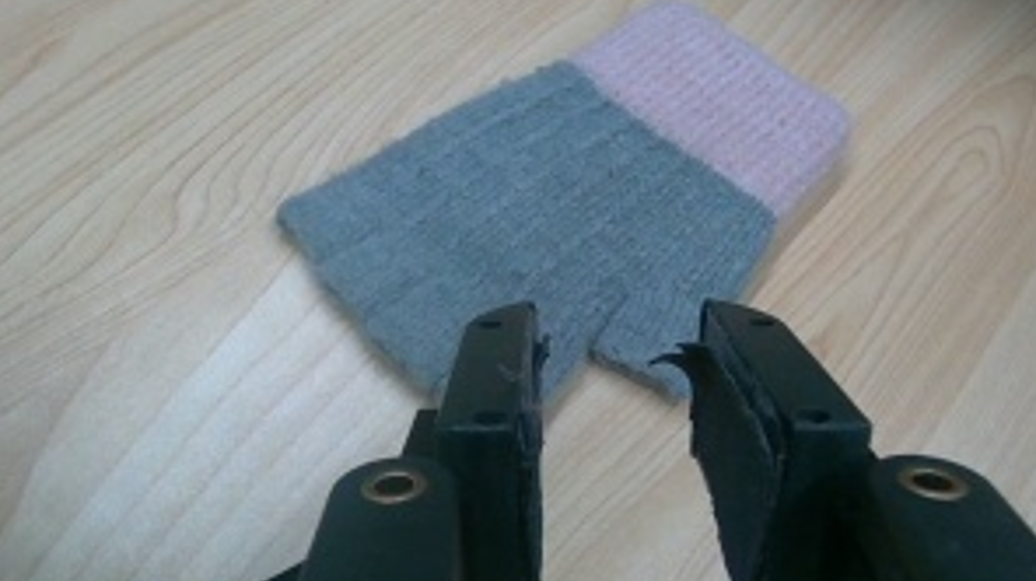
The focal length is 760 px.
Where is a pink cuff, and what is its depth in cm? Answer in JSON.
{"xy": [684, 75], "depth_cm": 23.0}
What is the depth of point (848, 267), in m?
0.226
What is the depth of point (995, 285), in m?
0.231
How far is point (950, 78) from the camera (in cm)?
27.3
